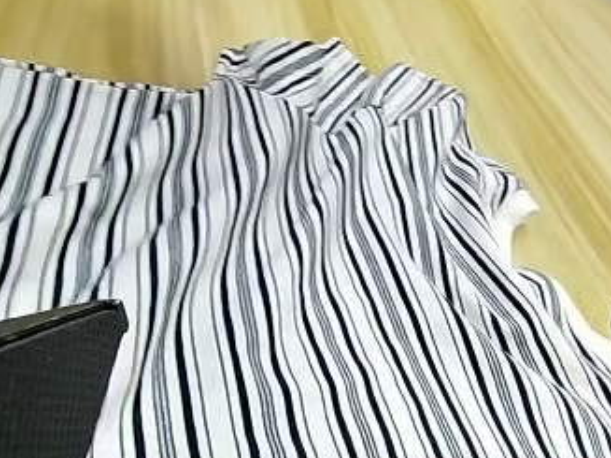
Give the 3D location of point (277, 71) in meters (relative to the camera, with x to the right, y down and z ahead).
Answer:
(-0.017, -0.099, 0.379)

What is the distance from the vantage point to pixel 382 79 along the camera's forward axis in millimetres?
406

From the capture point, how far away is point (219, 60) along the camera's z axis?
14.94 inches

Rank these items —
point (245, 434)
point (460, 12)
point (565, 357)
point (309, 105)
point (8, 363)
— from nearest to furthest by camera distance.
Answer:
1. point (8, 363)
2. point (245, 434)
3. point (565, 357)
4. point (309, 105)
5. point (460, 12)

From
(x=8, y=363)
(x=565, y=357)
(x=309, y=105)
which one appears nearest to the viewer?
(x=8, y=363)

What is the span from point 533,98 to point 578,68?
14.6 centimetres

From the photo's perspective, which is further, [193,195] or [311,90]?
[311,90]

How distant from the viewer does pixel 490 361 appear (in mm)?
257

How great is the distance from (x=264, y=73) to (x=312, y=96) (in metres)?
0.033

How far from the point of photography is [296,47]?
39.9 centimetres

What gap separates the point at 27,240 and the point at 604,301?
30.3 centimetres

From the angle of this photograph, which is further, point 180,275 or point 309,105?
point 309,105

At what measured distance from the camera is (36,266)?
232 mm

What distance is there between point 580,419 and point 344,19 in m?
0.375

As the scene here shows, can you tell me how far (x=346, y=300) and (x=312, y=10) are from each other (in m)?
0.309

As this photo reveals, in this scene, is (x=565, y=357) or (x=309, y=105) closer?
(x=565, y=357)

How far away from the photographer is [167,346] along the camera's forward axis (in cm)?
22.0

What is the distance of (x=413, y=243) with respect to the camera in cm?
30.3

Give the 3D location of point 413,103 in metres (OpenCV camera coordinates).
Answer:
(0.075, -0.085, 0.391)

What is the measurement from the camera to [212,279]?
0.812 ft

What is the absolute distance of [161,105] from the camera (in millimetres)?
325

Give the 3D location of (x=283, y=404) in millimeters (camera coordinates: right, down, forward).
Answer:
(-9, 67, 214)

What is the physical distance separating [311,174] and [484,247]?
0.106 m
